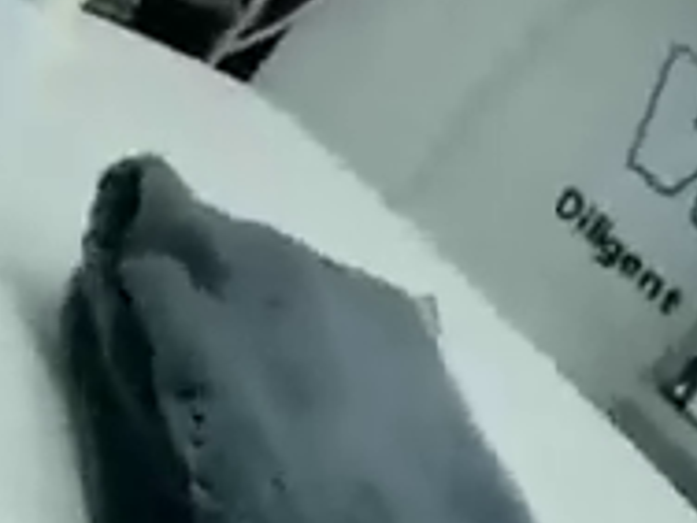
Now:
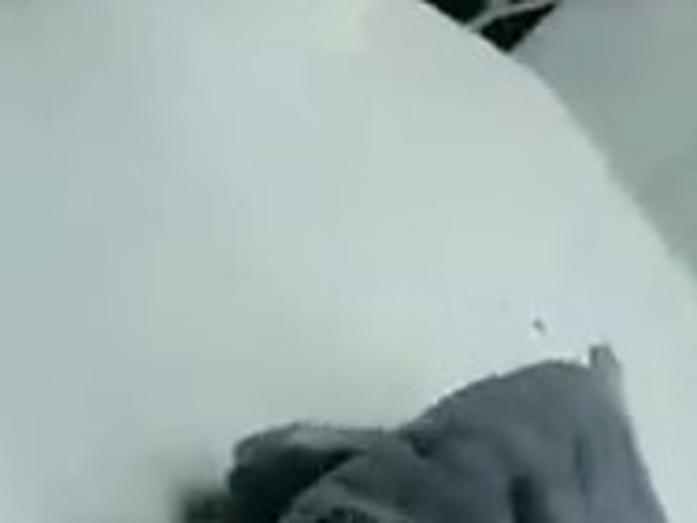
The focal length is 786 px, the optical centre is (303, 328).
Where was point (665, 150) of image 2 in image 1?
[411, 155]
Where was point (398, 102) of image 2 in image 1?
[68, 103]
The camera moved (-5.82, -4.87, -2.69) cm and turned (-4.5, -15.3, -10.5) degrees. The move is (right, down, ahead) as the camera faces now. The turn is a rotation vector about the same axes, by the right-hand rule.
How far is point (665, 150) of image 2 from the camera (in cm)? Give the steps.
Same point in image 1: (411, 155)
Lens distortion: too large to triangulate
Depth: about 242.3 cm
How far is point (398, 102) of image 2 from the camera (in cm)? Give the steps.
Same point in image 1: (68, 103)
Lens distortion: too large to triangulate
Depth: about 54.5 cm
